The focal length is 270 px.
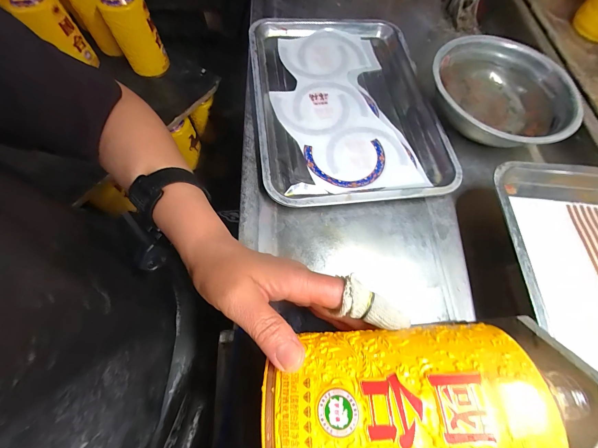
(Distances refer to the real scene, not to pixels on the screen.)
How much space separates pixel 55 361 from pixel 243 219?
208 mm

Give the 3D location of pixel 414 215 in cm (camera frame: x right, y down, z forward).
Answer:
(15.2, -1.1, 34.9)

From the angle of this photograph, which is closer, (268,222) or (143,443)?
(143,443)

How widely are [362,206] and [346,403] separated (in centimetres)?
24.0

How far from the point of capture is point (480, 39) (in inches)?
17.63

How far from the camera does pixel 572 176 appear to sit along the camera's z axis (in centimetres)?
32.6

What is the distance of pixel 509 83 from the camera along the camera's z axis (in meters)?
0.446

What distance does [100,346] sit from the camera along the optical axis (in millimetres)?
172

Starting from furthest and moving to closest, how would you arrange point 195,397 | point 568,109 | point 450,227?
1. point 568,109
2. point 450,227
3. point 195,397

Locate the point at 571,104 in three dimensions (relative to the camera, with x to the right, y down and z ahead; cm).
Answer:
(40.3, -17.7, 39.5)

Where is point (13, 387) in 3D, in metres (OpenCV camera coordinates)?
(-0.124, 0.071, 0.116)

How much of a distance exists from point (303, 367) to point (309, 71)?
1.431ft

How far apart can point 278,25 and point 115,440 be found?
0.580 metres

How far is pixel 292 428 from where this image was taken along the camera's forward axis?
142mm

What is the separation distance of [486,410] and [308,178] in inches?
10.79

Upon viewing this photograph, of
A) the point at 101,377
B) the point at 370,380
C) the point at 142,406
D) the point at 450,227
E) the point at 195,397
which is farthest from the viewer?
the point at 450,227

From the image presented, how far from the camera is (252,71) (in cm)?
39.3

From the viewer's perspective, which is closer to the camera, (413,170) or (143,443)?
(143,443)

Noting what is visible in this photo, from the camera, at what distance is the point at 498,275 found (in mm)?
334

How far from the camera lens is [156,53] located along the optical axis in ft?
2.073

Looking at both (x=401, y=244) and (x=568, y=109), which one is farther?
(x=568, y=109)

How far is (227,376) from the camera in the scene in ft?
0.785

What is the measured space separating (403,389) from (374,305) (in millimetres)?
53
